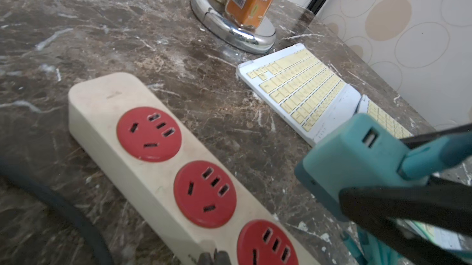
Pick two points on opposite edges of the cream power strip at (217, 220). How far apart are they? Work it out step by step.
Physical span ≈ 5.1 cm
Opposite edges: (179, 259), (248, 191)
Span in the image = sqrt((248 - 179)^2 + (259 - 191)^2) = 97 px
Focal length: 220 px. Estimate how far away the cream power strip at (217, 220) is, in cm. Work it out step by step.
Depth = focal length * physical span / span in the image = 220 * 5.1 / 97 = 11.6 cm
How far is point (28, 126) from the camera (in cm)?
12.8
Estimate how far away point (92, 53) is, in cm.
18.4
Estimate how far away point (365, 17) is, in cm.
65.0
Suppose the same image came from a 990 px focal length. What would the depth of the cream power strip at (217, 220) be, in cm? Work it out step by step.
Depth = focal length * physical span / span in the image = 990 * 5.1 / 97 = 52.1 cm
